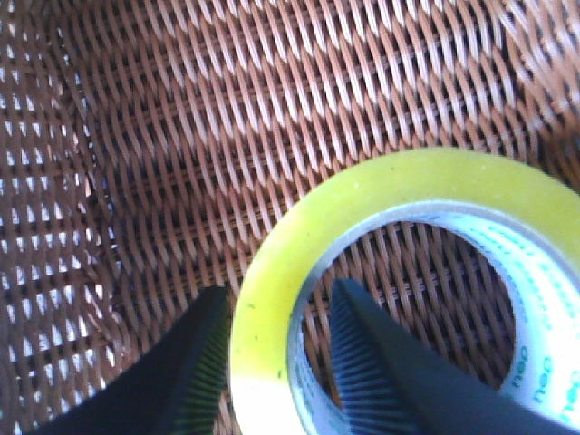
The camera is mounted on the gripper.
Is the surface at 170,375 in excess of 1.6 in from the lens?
Yep.
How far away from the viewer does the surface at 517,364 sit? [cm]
Roughly 16.1 cm.
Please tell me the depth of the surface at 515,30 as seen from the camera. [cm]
Roughly 17.4 cm.
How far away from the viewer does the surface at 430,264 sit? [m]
Roughly 0.181 m.
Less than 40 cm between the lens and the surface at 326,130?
Yep.
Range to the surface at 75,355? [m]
Roughly 0.168 m.
